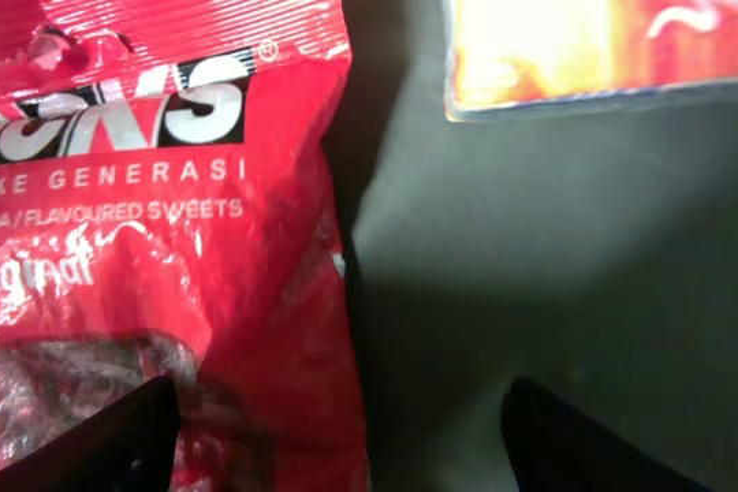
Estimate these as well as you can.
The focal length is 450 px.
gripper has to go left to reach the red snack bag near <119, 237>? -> yes
